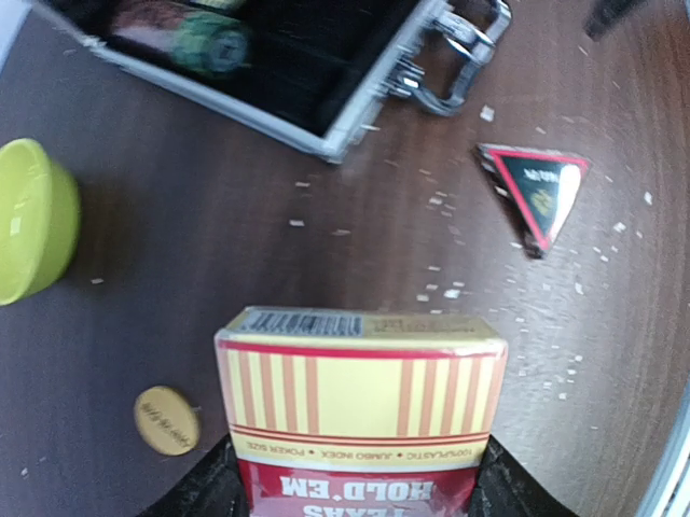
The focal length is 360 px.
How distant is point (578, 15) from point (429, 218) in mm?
191

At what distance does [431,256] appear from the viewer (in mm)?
187

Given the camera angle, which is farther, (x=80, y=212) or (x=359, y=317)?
(x=80, y=212)

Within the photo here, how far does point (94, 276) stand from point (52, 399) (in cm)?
12.3

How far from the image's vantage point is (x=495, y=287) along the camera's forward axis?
183 millimetres

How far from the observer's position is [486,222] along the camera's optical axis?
0.18 meters

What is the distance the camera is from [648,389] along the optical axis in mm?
170

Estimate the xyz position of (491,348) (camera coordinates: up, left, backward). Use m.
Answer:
(-0.017, -0.030, -0.073)

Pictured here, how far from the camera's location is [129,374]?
8.12 inches

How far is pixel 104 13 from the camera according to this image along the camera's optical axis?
169mm

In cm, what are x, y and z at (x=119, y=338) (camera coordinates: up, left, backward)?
(-4.7, 15.8, -20.7)

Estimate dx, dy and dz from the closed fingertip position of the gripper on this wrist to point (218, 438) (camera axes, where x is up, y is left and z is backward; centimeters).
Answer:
(-5.3, 8.5, -10.6)

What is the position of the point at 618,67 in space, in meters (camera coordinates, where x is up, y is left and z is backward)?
(0.137, -0.179, -0.174)

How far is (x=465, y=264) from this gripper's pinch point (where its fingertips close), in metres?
0.12

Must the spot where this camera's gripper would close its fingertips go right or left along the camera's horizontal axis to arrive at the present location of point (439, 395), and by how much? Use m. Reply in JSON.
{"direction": "right", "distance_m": 0.018}

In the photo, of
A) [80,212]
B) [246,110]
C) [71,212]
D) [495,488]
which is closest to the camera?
[495,488]

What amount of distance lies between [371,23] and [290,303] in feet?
0.57

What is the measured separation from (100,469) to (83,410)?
0.165 ft

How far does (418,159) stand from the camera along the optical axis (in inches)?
7.42

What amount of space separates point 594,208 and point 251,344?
0.20m

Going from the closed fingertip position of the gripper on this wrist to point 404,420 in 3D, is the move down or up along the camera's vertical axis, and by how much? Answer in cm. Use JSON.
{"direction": "up", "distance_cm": 1.9}

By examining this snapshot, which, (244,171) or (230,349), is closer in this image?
(230,349)

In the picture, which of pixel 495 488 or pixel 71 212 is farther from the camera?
pixel 71 212

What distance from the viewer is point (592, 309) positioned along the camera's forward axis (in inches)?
6.95

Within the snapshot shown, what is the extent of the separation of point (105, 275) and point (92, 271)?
0.047 feet

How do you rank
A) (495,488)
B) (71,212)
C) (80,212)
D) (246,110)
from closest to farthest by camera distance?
(495,488), (246,110), (71,212), (80,212)

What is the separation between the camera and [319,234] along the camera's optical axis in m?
0.19
